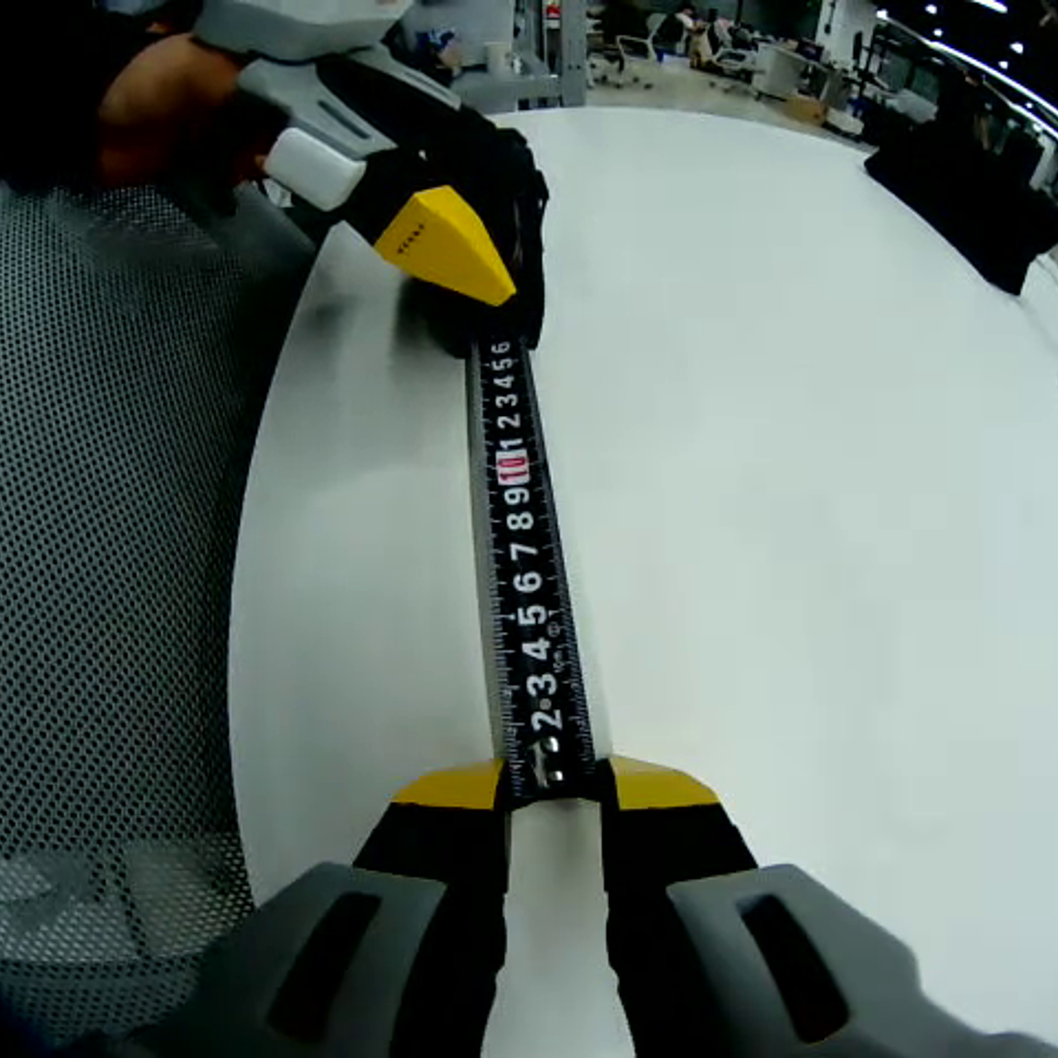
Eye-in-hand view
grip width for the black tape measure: 2.3 cm
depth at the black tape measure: 11.8 cm
